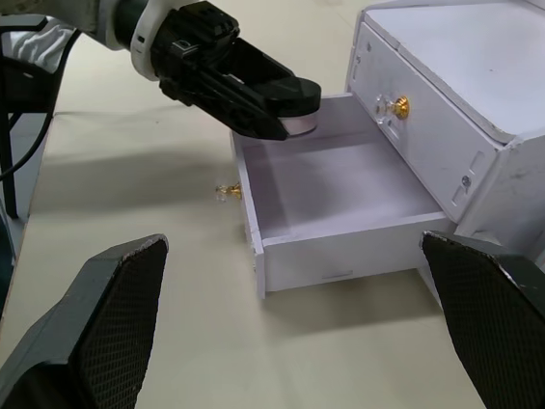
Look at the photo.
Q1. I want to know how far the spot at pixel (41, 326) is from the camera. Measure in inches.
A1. Approx. 2.4 in.

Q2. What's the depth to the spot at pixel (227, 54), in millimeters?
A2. Approx. 258 mm.

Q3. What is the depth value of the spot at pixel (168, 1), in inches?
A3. Approx. 9.2 in.

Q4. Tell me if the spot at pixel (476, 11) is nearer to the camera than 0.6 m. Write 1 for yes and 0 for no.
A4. 1

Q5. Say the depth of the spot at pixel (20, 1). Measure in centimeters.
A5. Approx. 23.5 cm.

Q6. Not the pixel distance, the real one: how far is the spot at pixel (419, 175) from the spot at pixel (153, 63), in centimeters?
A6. Approx. 18.1 cm.

